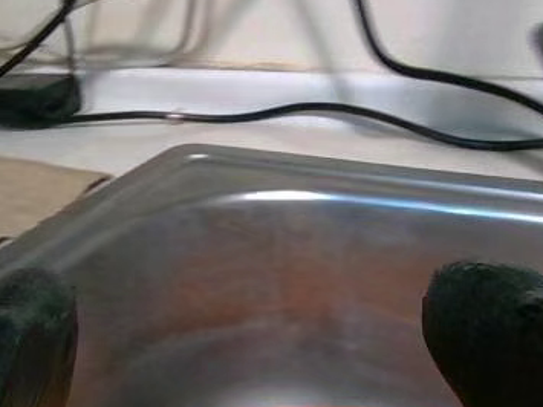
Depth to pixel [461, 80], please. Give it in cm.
35.8 centimeters
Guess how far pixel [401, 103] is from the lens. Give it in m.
0.428 meters
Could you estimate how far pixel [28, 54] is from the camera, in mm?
483 millimeters
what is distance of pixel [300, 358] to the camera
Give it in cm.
38.3 centimeters
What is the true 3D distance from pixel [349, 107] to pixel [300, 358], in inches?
6.9 inches
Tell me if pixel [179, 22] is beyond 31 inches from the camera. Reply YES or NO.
NO
